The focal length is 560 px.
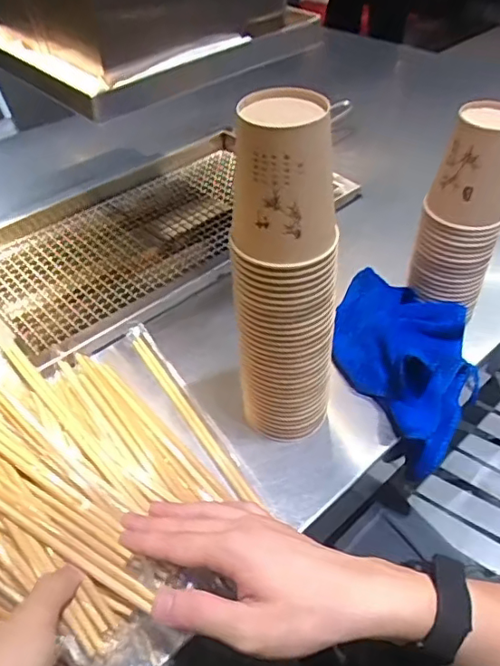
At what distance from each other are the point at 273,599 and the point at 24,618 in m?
0.134

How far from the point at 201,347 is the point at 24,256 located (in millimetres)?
297

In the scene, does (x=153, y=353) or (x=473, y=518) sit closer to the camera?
(x=153, y=353)

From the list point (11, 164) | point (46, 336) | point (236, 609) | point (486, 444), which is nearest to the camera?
point (236, 609)

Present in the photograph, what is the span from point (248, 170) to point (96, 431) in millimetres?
262

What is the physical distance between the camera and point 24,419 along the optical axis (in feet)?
1.475

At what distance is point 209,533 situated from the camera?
13.73 inches

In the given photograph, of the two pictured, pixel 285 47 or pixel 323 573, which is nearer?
pixel 323 573

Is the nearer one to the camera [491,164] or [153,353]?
[491,164]

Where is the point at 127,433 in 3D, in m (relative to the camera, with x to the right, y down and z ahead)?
(-0.103, 0.085, 0.472)

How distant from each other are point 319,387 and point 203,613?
18.6 centimetres

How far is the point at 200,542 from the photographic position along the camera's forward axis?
13.33 inches

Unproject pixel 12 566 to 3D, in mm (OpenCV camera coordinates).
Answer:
(-158, 155, 374)

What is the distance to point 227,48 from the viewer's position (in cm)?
52.2

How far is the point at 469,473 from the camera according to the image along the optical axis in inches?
29.63

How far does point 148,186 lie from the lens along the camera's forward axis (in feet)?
2.648

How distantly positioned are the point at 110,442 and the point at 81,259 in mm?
312

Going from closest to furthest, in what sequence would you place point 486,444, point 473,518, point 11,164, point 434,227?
point 434,227 → point 473,518 → point 486,444 → point 11,164

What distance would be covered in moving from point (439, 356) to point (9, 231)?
0.559m

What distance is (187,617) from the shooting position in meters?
0.323

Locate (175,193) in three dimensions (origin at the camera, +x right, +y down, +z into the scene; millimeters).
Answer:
(-106, -199, 797)

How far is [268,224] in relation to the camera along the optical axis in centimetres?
33.1

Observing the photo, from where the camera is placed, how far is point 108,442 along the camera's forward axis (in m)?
0.462
